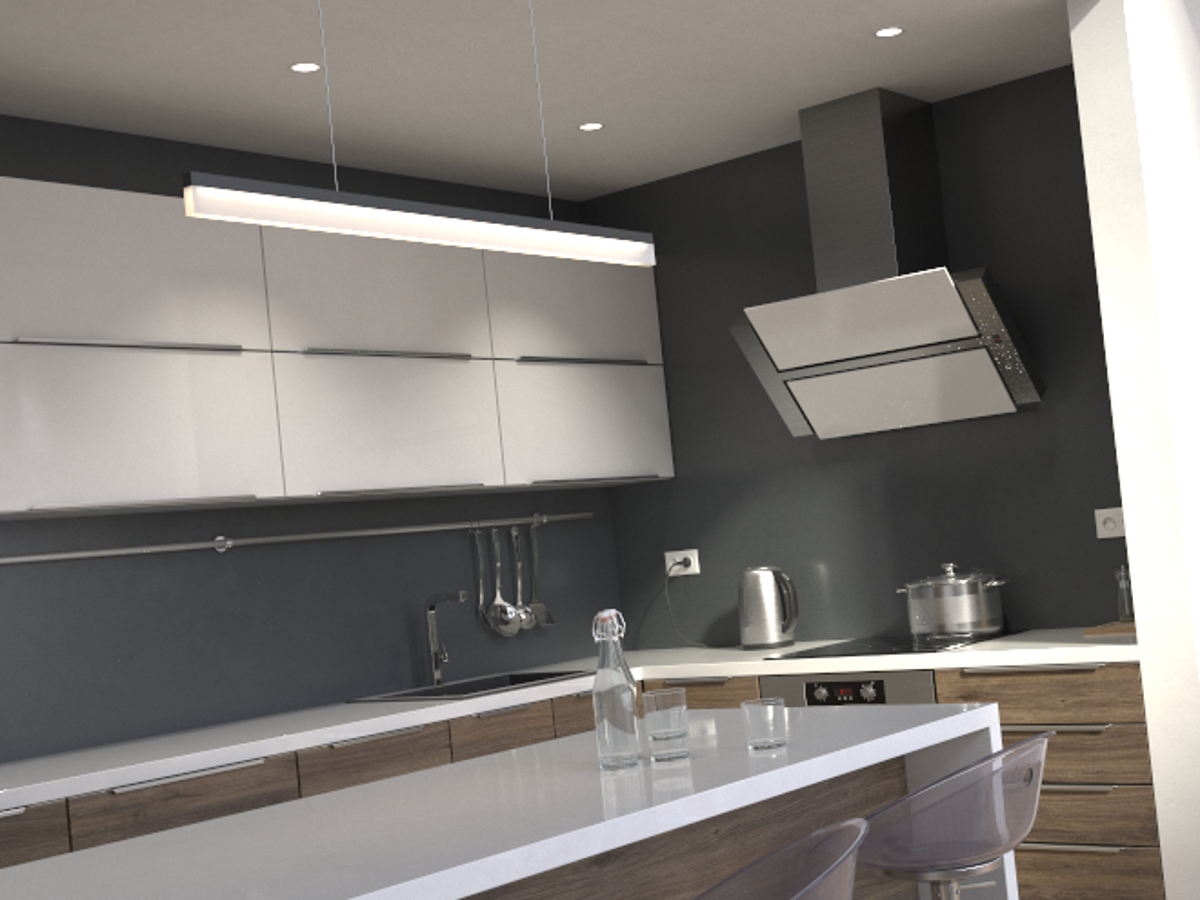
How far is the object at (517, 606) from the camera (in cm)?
538.2
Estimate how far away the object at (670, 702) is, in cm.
279.2
